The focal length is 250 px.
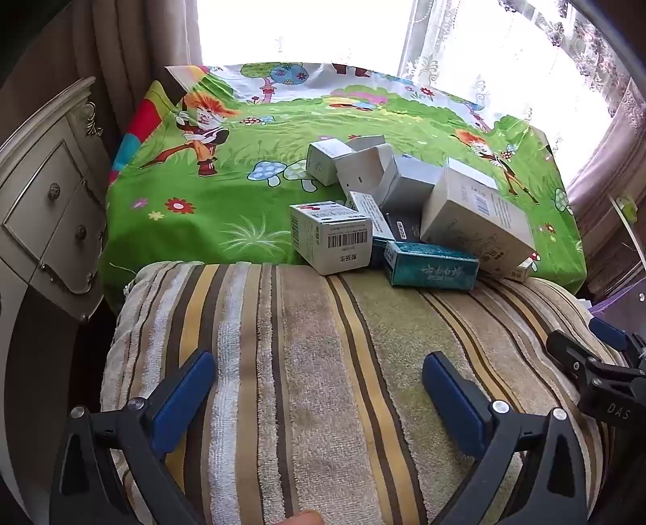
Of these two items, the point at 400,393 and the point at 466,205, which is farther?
the point at 466,205

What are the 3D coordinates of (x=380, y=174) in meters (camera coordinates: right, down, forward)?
(0.072, -0.120, 0.263)

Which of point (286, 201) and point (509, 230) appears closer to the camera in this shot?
point (509, 230)

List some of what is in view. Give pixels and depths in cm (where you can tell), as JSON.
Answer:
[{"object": "white barcode box", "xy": [331, 238], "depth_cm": 16.5}, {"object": "big white box", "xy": [478, 224], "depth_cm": 16.0}, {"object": "striped towel", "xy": [306, 363], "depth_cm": 10.5}, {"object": "teal box", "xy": [430, 270], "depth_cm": 16.6}, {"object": "green cartoon cloth", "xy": [226, 201], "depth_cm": 25.5}, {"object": "cream drawer cabinet", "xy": [44, 210]}]

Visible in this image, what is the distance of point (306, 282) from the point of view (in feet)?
0.527

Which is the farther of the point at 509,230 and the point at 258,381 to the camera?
the point at 509,230

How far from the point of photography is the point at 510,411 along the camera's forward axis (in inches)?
2.17

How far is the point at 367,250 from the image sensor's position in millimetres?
179

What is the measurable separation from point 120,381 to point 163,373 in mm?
28

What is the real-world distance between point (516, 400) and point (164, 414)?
0.485 ft

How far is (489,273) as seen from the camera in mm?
192

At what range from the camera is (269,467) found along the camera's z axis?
0.211 ft

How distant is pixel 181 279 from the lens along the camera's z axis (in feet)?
0.496

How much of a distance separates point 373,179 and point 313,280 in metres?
0.171

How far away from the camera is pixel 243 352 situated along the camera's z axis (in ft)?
0.348

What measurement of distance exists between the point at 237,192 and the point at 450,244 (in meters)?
0.228

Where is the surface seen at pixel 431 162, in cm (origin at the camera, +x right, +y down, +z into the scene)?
(18.6, -19.2, 34.6)

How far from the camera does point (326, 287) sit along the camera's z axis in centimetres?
15.9
